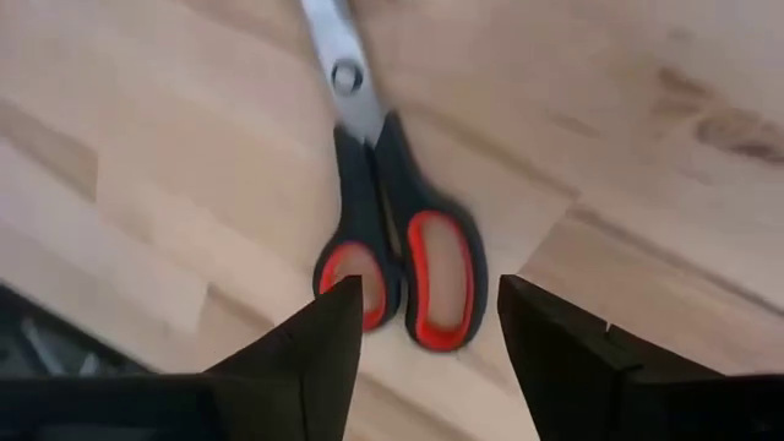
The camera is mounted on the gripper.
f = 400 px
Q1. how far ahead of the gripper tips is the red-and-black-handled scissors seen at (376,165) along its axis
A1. 53 mm

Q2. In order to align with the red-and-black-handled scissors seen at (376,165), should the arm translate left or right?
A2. Left

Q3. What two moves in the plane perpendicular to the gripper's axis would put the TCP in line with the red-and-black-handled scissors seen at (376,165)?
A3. Left: 20 mm, up: 23 mm

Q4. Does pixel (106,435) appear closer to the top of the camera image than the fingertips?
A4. No

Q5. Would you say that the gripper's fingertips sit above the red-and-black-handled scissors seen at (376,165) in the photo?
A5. No

